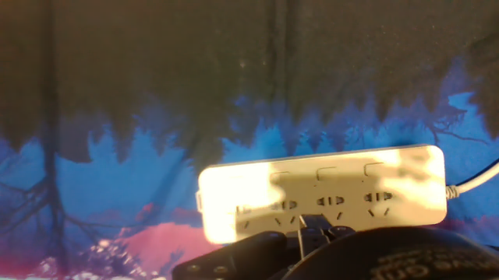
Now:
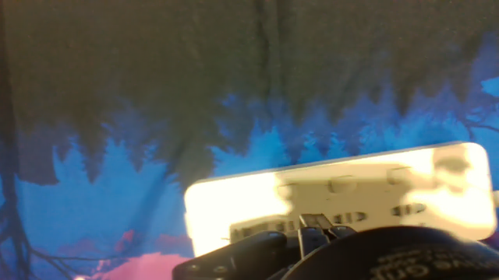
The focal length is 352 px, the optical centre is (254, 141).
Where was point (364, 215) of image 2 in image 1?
[342, 199]
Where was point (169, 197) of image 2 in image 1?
[185, 178]
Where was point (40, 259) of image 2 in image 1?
[72, 224]
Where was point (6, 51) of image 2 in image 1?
[52, 48]
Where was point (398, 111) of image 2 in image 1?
[378, 117]
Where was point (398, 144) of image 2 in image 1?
[376, 144]
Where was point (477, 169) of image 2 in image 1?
[436, 168]
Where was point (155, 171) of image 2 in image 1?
[174, 156]
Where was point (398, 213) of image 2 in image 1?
[370, 199]
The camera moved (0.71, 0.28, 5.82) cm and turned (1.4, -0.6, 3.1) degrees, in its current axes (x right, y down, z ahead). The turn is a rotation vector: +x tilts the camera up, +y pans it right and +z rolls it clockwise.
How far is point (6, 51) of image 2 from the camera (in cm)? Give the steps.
Match in image 1: (52, 48)
Lens distortion: small
Corrected for the turn = (52, 48) rotated by (-1.4, 0.6, -3.1) degrees = (54, 68)
Disparity in x = 54 − 6 = 48 px
Pixels from centre = 54 − 254 = -200 px
Depth = (focal length × move right − pixels from centre × move ahead) / disparity = (352 × 0.71 − (-200) × 5.82) / 48 = (249.92 − (-1164)) / 48 = 1413.92 / 48 = 29.5 cm
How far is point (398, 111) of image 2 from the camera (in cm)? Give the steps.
Match in image 1: (378, 117)
Lens distortion: small
Corrected for the turn = (378, 117) rotated by (-1.4, 0.6, -3.1) degrees = (381, 119)
Disparity in x = 381 − 398 = -17 px
Pixels from centre = 381 − 254 = 127 px
Depth = (focal length × move right − pixels from centre × move ahead) / disparity = (352 × 0.71 − 127 × 5.82) / (-17) = (249.92 − 739.14) / (-17) = -489.22 / (-17) = 28.8 cm
